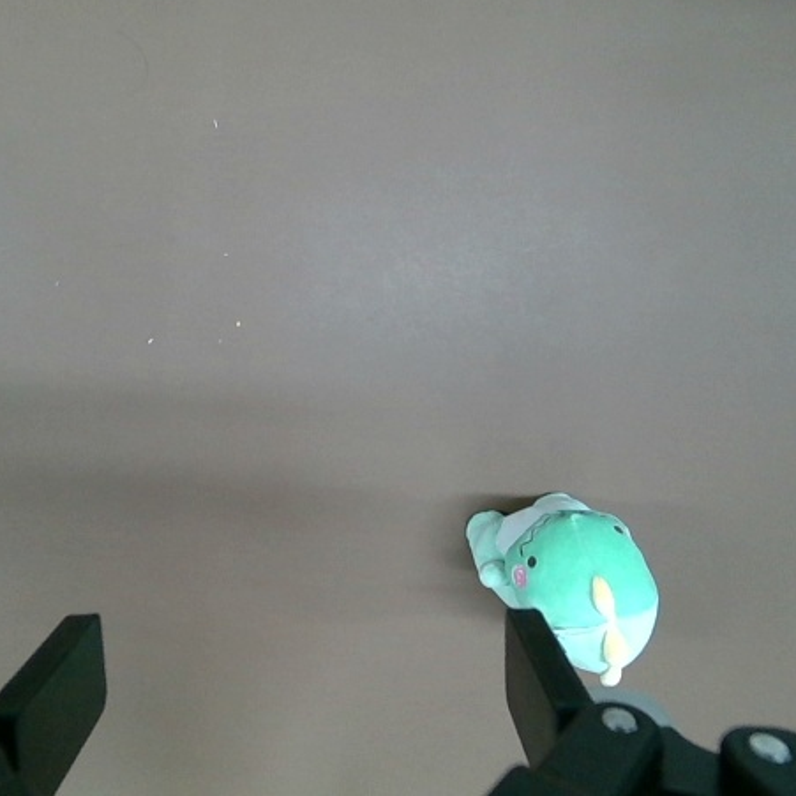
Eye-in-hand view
the green plush toy along-axis offset from the jaw tips = 0.291 meters.
the green plush toy sideways correction = Right by 0.163 meters.
